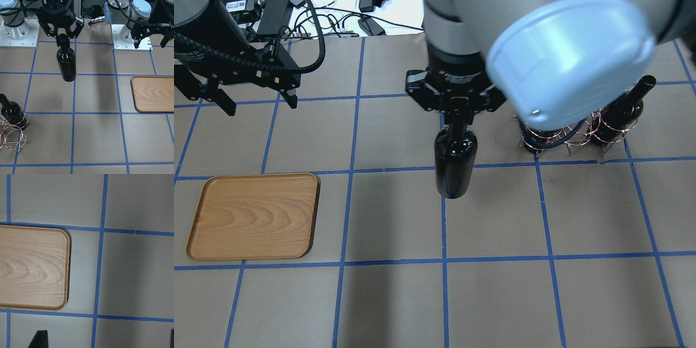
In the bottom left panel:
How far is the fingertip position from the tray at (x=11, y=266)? 44 cm.
